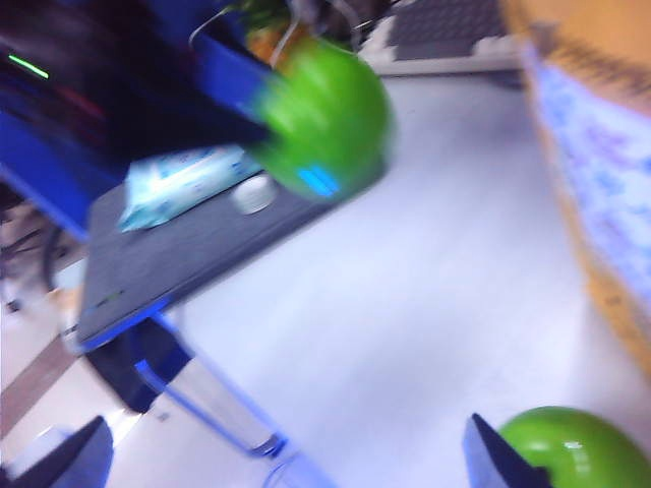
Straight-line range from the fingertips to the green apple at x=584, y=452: 16.1 centimetres.
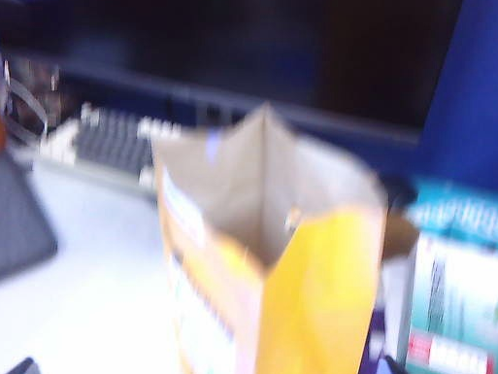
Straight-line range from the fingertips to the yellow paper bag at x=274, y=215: 27.2 centimetres.
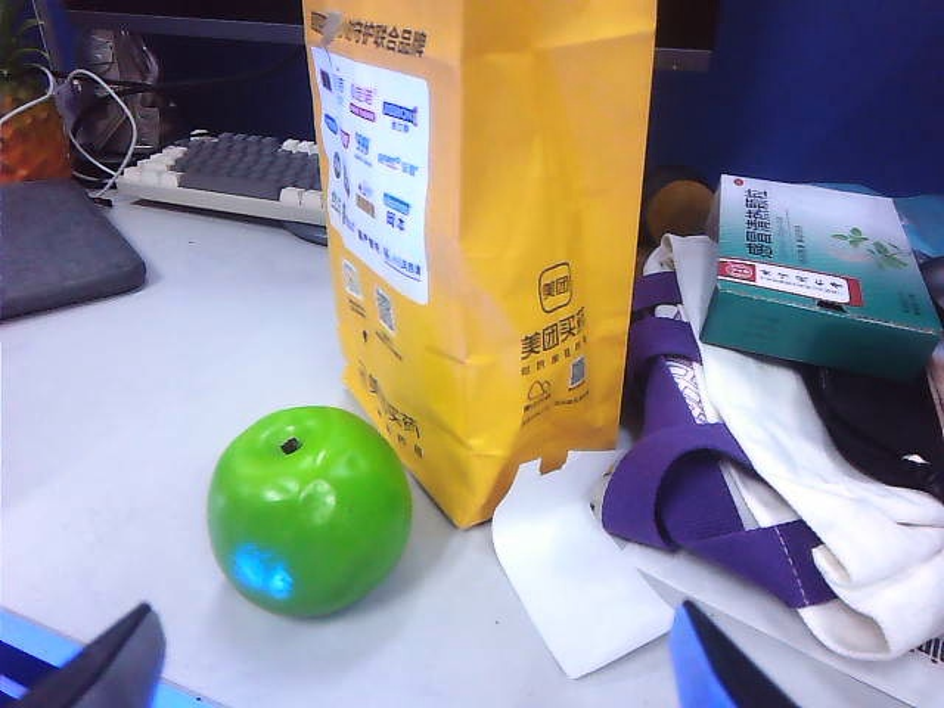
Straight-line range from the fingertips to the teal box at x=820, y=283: 31.7 centimetres.
